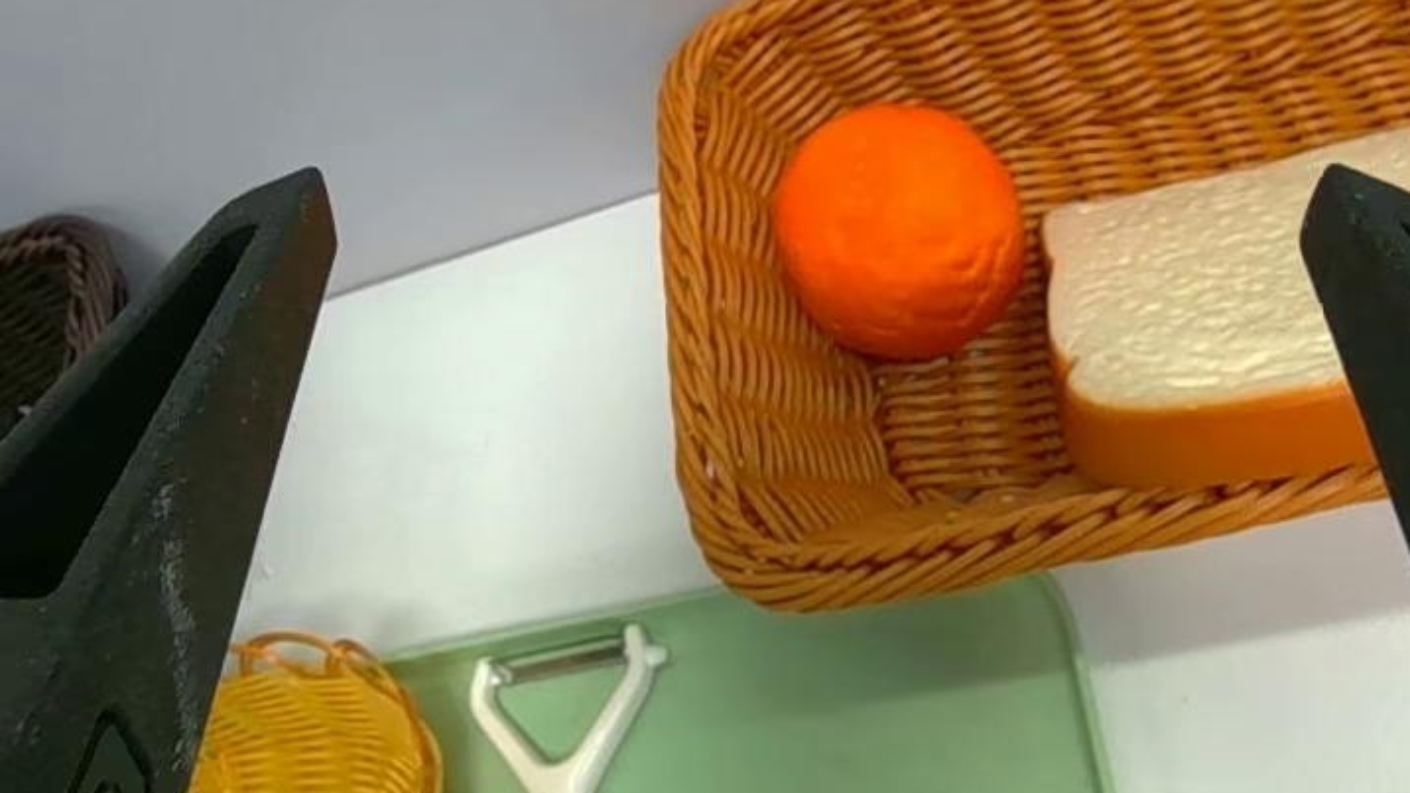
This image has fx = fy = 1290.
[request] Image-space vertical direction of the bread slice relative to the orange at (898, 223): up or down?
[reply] Down
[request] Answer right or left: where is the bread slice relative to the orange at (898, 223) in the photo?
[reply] Right
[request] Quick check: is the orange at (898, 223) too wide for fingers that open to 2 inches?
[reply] Yep
